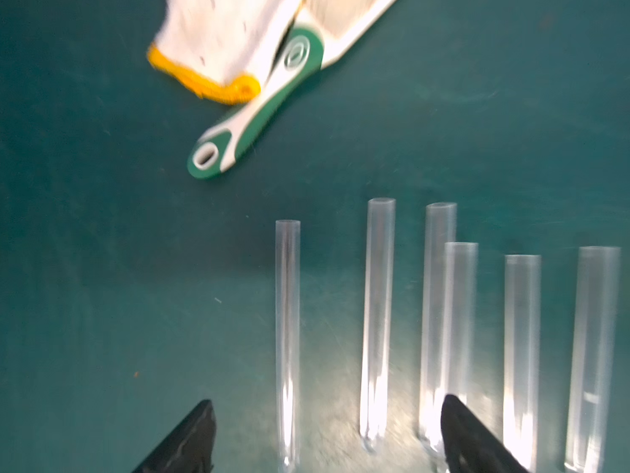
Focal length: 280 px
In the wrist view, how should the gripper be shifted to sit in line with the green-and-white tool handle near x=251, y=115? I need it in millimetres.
left by 44 millimetres, up by 71 millimetres
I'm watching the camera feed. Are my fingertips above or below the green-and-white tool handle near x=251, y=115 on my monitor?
below
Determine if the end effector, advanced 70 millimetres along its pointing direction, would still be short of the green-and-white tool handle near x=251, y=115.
yes
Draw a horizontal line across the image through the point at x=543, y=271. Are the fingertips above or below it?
below
